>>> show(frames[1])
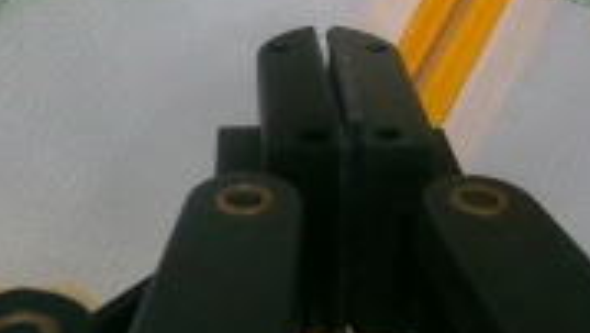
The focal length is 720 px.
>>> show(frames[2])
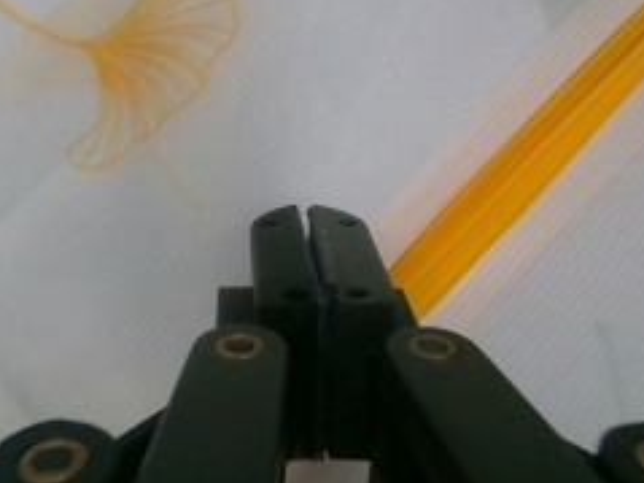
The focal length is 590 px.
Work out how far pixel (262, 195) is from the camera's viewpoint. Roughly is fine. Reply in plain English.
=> Measured from the camera, pixel (262, 195) is 12 centimetres away.
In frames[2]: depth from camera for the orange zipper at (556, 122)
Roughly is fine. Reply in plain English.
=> In camera coordinates, the orange zipper at (556, 122) has a depth of 13 centimetres.
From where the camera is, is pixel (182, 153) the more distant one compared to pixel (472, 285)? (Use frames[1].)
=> Yes.
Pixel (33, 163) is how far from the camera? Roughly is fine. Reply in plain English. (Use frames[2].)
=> Relative to the camera, pixel (33, 163) sits at a depth of 12 centimetres.
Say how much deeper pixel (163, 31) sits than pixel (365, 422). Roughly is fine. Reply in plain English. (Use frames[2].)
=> The extra depth of pixel (163, 31) over pixel (365, 422) is 5 centimetres.
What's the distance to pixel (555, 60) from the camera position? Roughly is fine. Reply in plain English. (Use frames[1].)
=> The camera's distance to pixel (555, 60) comes out to 12 centimetres.
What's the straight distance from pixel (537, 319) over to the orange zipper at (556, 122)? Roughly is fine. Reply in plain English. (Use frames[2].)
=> Going straight from pixel (537, 319) to the orange zipper at (556, 122) covers 4 centimetres.
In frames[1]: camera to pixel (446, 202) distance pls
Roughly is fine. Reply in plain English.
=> The camera's distance to pixel (446, 202) comes out to 7 centimetres.
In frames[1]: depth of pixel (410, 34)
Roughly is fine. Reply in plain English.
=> From the lens, pixel (410, 34) is about 12 centimetres away.
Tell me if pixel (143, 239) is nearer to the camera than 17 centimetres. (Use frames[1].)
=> Yes.
